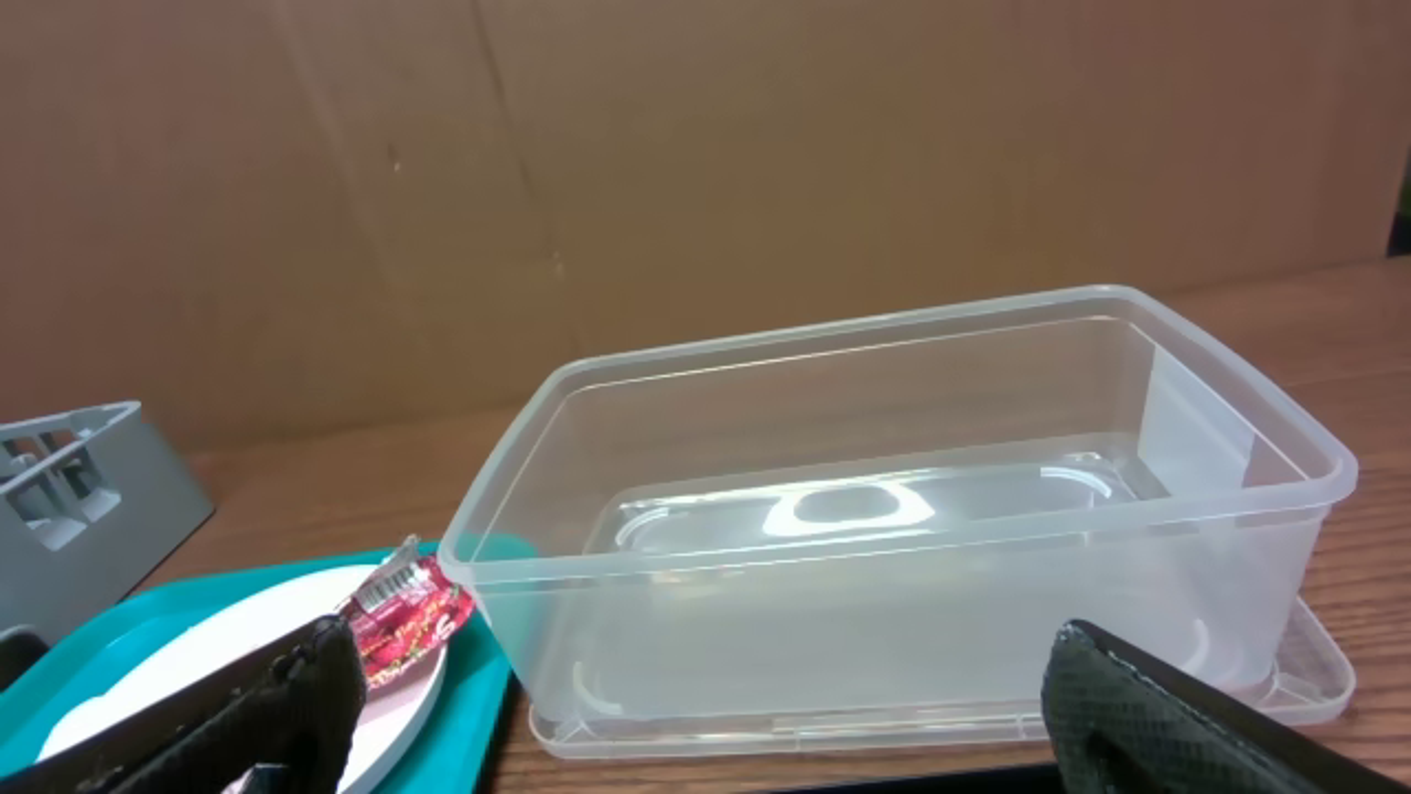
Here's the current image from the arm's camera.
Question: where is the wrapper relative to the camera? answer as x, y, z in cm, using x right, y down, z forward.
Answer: (-14.8, 11.2, 35.4)

